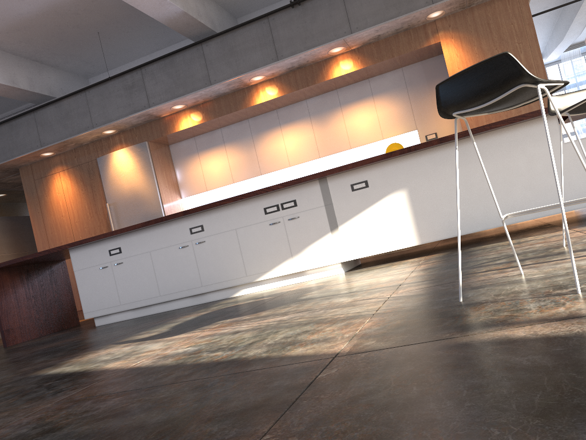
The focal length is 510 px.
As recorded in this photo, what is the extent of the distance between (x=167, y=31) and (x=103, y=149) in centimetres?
208

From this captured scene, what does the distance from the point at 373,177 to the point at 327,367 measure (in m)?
3.34

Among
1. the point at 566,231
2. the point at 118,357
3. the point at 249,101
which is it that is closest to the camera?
the point at 566,231

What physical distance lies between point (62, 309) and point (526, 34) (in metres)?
6.83

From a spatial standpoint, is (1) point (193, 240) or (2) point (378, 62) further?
(2) point (378, 62)

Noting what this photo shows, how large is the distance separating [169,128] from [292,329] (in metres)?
6.13

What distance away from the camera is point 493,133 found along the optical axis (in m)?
4.28

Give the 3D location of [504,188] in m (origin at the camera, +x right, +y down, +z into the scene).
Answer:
(1.60, -0.36, 4.28)

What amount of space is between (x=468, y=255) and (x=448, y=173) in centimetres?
103

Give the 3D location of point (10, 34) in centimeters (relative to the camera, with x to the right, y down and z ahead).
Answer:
(-403, -261, 672)

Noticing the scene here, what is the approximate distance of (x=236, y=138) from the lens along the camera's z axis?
790 centimetres

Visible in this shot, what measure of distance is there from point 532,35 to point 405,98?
5.76ft

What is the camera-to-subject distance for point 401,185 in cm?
454

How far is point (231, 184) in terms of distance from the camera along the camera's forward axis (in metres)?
8.02

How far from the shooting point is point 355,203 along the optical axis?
15.3ft

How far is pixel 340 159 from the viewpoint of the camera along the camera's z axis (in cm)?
766

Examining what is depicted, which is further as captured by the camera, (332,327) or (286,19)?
(286,19)

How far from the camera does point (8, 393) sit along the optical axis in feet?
7.69

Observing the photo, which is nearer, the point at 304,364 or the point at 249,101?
the point at 304,364

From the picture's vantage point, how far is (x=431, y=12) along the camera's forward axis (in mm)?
6111

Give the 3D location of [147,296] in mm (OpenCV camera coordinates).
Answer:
(-1774, 696, 5396)

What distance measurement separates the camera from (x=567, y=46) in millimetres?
12560

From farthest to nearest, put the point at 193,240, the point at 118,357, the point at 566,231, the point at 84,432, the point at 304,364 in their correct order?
the point at 193,240, the point at 118,357, the point at 566,231, the point at 304,364, the point at 84,432
